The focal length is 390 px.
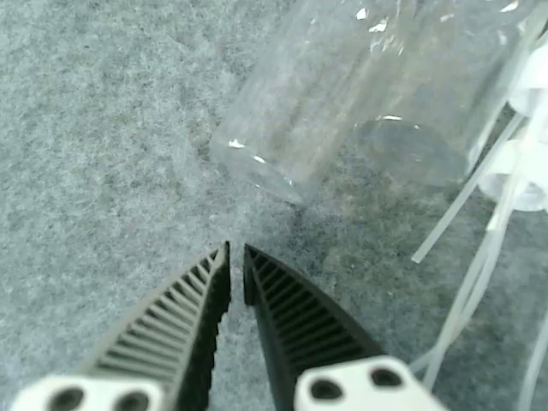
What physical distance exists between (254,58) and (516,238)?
0.123 m

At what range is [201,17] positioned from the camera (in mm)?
172

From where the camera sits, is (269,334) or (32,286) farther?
(32,286)

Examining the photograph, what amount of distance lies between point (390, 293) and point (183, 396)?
0.088 meters

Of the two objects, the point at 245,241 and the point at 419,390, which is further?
the point at 245,241

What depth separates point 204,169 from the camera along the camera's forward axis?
157 millimetres

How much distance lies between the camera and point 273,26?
166 millimetres

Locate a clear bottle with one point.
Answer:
(342,103)

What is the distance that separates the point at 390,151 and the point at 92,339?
134 millimetres

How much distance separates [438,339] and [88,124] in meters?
0.164

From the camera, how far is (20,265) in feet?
0.522

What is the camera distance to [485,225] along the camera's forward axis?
0.140 meters

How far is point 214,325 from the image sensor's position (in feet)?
0.351

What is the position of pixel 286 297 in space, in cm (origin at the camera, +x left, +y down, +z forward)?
(-0.4, 2.4, 10.4)

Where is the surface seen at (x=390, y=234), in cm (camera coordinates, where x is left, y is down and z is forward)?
(-4.4, 1.0, 14.4)

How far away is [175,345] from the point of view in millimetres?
86

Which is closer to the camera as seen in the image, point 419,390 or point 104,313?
point 419,390

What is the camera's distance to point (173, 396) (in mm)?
73
